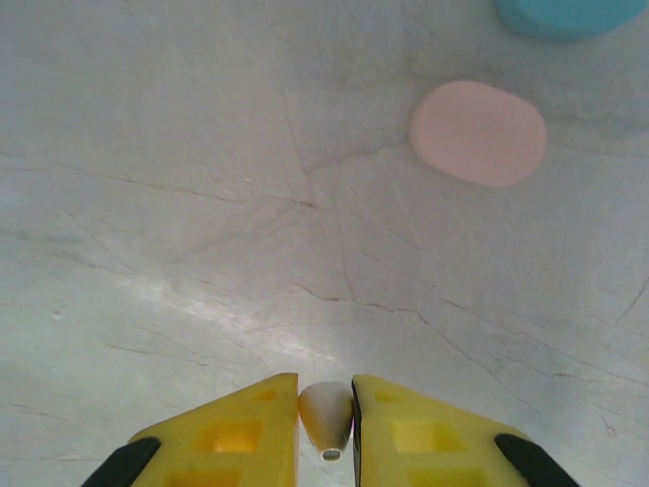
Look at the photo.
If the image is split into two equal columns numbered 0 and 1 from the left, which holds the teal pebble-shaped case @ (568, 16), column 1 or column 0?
column 1
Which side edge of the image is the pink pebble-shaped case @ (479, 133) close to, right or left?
right
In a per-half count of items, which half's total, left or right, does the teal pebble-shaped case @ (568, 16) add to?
right
